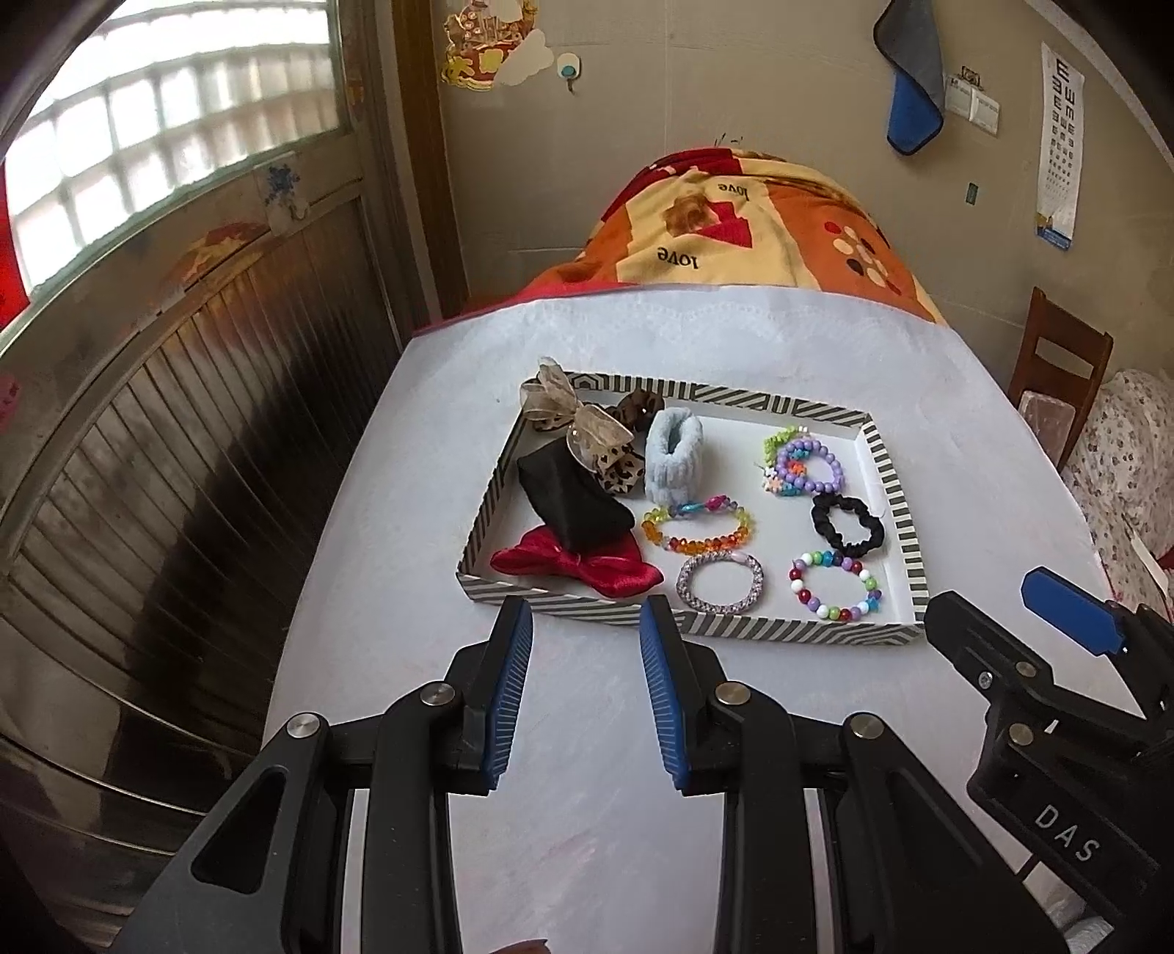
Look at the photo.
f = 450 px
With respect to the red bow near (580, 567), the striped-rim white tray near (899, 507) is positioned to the right in the frame.
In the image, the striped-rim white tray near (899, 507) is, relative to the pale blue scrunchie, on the right.
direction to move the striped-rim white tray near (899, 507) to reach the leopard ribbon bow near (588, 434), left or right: left
